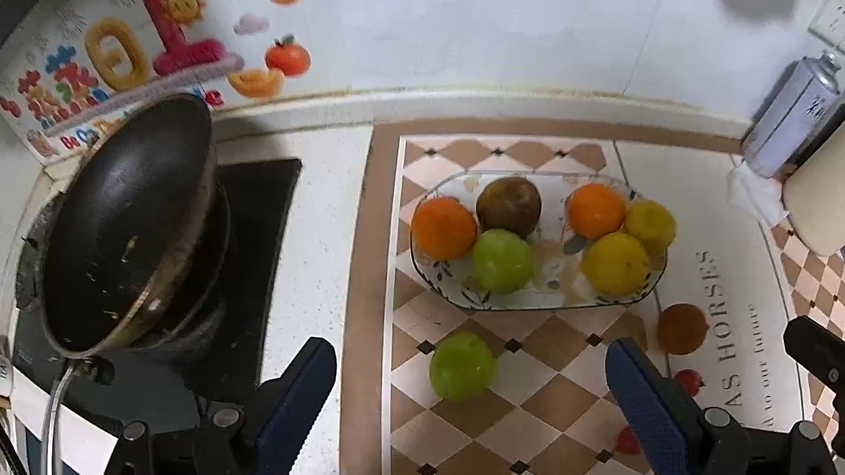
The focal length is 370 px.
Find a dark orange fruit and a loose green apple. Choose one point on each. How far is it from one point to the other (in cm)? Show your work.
Dark orange fruit: pixel (680, 328), depth ≈ 31.3 cm
Loose green apple: pixel (461, 367), depth ≈ 29.1 cm
Gap in the image plane ≈ 21.6 cm
Depth gap = 31.3 − 29.1 = 2.2 cm
Distance = √(gap in the image plane² + depth gap²) = √(21.6² + 2.2²) = 21.7 cm
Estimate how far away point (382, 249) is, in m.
0.393
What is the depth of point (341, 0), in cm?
32.7
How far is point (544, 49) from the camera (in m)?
0.404
